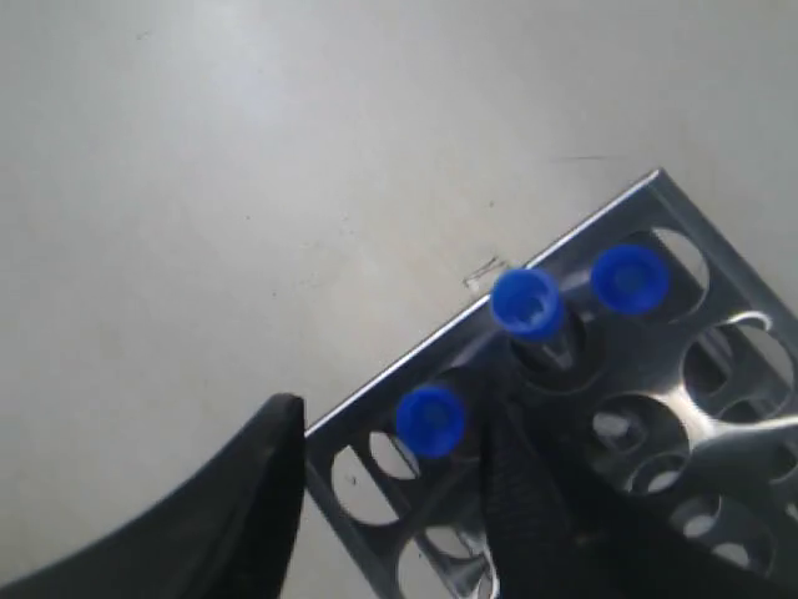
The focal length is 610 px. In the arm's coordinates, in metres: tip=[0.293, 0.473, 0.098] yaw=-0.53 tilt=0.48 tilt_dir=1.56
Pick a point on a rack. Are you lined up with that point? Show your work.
Rack: pixel (678, 219)
Where the gripper would land: (413, 421)
Error right in the picture ~ 0.056 m
Error up in the picture ~ 0.045 m
Picture right, in the arm's axes = (cos(yaw), sin(yaw)) = (cos(-0.53), sin(-0.53)) = (0.863, -0.506)
Picture up, in the arm's axes = (-sin(yaw), cos(yaw)) = (0.506, 0.863)
Move = error right * picture right + error up * picture up = 0.056 * (0.863, -0.506) + 0.045 * (0.506, 0.863) = (0.071, 0.010) m
Target = tip + move = (0.293, 0.473) + (0.071, 0.010) = (0.364, 0.483) m
Distance to move = sqrt(0.071**2 + 0.010**2) = 0.072 m
Lined up (within 0.02 m)? 0.072 >= 0.02, so no
